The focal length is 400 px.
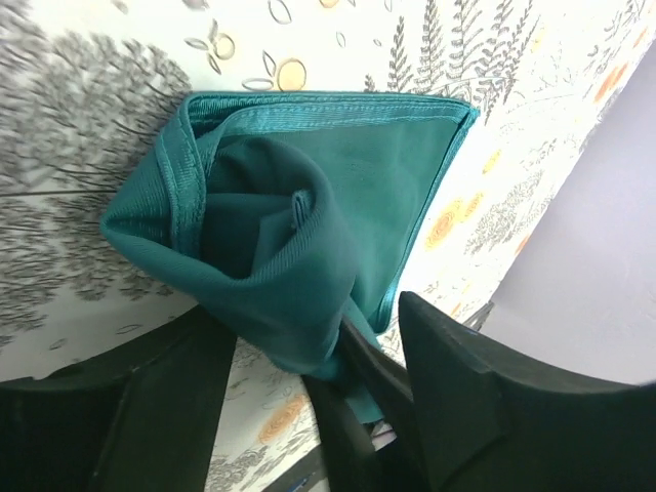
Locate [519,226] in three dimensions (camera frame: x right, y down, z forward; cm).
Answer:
(24.5, -2.9, 49.1)

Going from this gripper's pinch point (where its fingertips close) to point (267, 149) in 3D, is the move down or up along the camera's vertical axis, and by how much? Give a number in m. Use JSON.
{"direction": "up", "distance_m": 0.045}

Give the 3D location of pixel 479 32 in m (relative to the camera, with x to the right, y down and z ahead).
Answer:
(0.070, -0.095, 0.174)

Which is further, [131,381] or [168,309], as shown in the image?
[168,309]

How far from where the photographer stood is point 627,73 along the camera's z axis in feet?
1.47

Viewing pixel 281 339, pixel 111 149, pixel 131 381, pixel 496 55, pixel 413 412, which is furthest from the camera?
pixel 496 55

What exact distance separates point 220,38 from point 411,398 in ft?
0.41

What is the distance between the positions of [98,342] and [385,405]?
10.1 cm

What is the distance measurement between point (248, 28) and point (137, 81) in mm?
30

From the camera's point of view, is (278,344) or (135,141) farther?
(278,344)

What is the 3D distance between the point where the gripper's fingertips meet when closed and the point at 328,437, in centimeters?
5.6

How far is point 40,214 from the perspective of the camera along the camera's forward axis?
0.09m

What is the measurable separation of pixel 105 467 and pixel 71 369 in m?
0.02

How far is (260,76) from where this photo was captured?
0.11 m

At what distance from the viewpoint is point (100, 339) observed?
0.12 meters

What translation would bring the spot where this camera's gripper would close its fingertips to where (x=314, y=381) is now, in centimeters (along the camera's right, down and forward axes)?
(-0.1, 3.8, 2.0)

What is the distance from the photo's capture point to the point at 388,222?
0.20 metres

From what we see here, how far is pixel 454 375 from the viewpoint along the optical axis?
0.09 metres

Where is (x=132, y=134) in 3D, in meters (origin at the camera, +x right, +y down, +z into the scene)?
(-0.043, -0.026, 0.091)

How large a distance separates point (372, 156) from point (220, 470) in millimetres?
204

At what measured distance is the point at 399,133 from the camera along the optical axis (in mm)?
170

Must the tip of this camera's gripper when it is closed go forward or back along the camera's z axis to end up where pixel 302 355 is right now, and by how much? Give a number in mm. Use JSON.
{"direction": "back", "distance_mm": 24}

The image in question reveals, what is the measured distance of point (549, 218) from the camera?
0.60 meters

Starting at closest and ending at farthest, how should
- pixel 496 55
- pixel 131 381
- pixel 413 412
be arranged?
pixel 131 381 → pixel 413 412 → pixel 496 55

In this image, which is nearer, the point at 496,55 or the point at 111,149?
the point at 111,149

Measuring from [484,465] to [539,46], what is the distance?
242 mm

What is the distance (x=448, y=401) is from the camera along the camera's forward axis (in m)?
0.09
